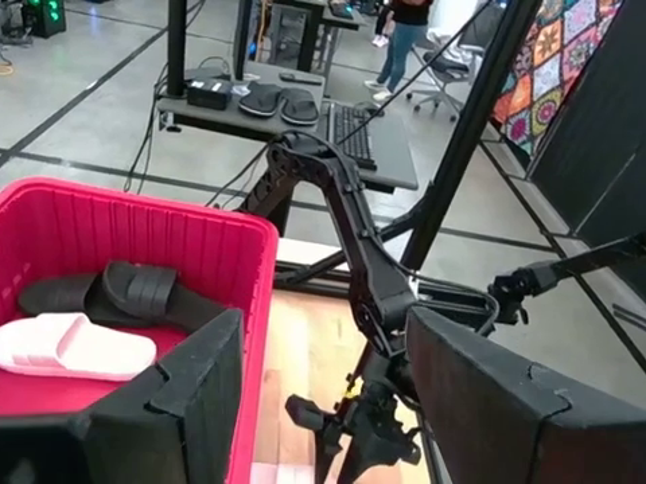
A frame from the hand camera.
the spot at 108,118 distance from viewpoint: 3.09 m
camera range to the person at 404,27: 4.12 m
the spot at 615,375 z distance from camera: 2.23 m
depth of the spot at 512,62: 0.67 m
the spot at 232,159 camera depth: 3.05 m
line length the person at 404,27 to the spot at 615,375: 3.33 m
